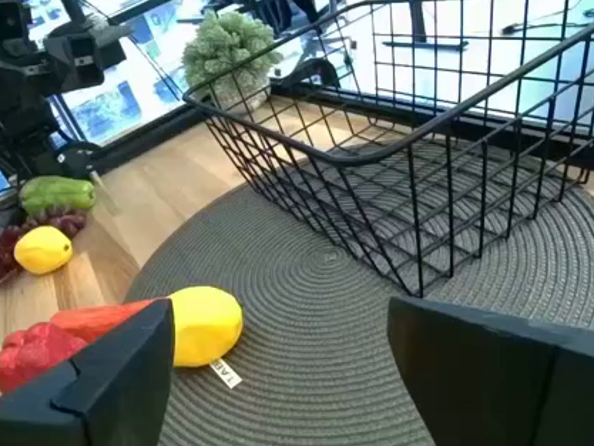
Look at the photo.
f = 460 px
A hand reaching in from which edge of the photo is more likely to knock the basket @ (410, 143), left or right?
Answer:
right
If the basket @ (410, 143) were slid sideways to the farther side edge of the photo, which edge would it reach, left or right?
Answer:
left
